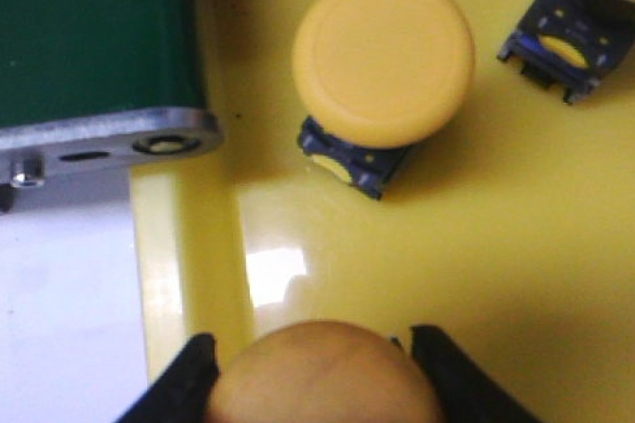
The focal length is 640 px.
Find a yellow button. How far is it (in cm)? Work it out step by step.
Location: (384, 57)
Edge pixels: (293, 59), (472, 59)
Size in the image = 472 - 293 = 179 px
Physical size ≈ 3.7 cm
Depth = focal length × physical size / size in the image = 640 × 3.7 / 179 = 13.2 cm
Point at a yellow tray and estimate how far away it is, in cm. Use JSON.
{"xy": [552, 231], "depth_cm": 20.2}
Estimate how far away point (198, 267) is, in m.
0.182
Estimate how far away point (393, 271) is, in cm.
20.3
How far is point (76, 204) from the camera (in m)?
0.214
